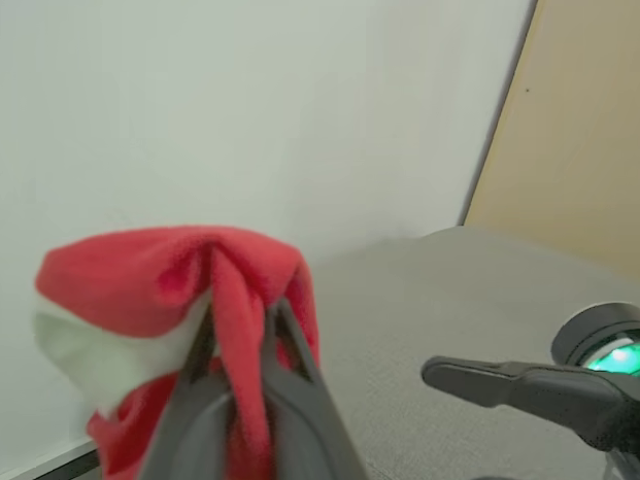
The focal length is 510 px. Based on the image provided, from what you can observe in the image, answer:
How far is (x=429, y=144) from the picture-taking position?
1.447 metres

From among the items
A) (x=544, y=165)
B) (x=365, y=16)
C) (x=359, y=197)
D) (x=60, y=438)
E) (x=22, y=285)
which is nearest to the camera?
(x=22, y=285)

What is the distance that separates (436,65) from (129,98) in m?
0.903

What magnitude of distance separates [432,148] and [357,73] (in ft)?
1.634

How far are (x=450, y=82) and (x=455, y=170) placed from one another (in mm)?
338

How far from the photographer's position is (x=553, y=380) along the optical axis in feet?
0.577

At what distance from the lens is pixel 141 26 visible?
0.605 m

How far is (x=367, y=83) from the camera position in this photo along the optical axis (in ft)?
3.542

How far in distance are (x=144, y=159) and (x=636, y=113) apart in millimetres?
1407

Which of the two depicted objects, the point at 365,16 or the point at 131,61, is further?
the point at 365,16

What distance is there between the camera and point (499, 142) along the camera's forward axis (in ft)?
5.609

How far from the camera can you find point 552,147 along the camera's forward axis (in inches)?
64.49

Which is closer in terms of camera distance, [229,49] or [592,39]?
[229,49]

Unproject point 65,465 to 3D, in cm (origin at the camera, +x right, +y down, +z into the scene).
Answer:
(-39.0, 34.9, 70.4)

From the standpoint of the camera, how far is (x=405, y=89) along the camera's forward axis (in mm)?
1225

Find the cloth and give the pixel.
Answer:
(173, 281)

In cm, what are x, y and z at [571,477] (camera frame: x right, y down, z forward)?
(23.8, 22.8, 50.6)

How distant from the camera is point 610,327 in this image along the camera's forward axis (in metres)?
0.232
